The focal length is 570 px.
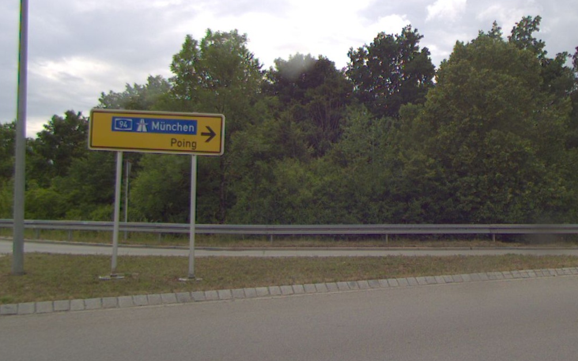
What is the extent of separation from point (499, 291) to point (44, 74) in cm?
775

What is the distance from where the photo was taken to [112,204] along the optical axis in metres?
30.7

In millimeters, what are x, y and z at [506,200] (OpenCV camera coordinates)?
(8197, 721, 20636)

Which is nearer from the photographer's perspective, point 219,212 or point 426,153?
point 426,153

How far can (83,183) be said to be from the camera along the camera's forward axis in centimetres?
3142

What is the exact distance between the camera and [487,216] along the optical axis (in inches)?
809

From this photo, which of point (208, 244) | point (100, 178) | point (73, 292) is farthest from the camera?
point (100, 178)

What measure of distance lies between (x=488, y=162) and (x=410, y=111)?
496 centimetres

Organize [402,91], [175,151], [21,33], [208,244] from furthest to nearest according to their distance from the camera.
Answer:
[402,91] → [208,244] → [21,33] → [175,151]

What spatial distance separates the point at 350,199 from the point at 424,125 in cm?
478

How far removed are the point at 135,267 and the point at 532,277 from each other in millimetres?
7433

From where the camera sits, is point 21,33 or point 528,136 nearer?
point 21,33

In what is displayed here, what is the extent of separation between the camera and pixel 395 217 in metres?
21.1

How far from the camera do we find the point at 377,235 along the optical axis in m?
20.9

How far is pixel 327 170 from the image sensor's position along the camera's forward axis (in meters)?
25.4

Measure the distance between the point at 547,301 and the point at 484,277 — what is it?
2.08 metres

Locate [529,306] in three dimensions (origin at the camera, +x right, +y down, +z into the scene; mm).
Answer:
(3259, 1632, 7350)

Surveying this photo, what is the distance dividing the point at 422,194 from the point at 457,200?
148 cm

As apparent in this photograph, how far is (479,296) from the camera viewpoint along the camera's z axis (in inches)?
313

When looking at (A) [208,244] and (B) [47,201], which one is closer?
(A) [208,244]

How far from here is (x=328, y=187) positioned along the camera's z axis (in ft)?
71.7

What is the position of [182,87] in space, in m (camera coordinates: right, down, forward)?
(-4.57, -3.89, 25.57)

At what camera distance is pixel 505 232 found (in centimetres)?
2050
